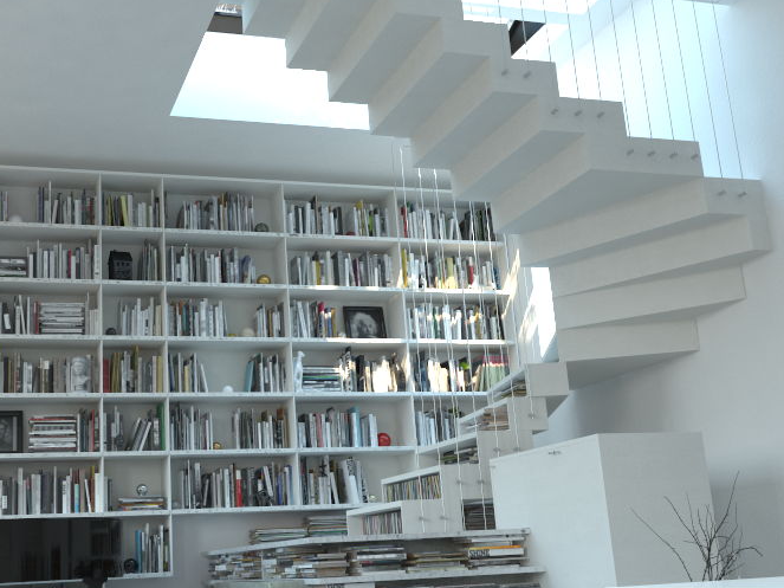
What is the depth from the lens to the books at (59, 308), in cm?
684.1
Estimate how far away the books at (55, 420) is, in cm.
664.3
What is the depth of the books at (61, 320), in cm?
682.4
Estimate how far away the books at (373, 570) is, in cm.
485.5
